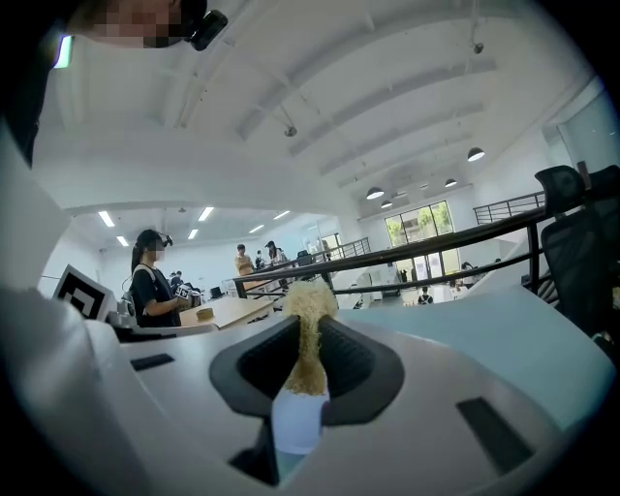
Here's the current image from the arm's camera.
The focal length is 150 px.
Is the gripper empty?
No, it is holding something with a white handle and a fuzzy tan top.

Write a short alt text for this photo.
A gripper holds a fuzzy tan object with a white handle in a bright, white-walled room with people in the background.

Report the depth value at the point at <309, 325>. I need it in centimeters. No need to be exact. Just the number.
10

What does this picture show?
It is a fisheye view from a gripper holding a tan, bristly-looking object above a pale surface, with dark railings, hanging lamps and several people in a large white room beyond.

